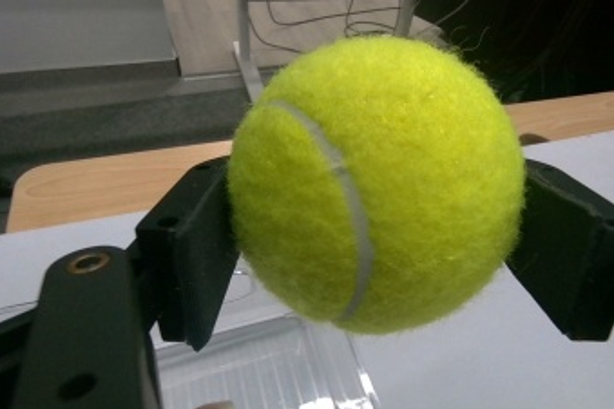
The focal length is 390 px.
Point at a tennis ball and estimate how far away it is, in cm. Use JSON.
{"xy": [377, 167], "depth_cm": 7.5}
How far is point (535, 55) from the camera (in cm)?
155.8
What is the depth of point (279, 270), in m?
0.089
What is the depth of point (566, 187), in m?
0.089
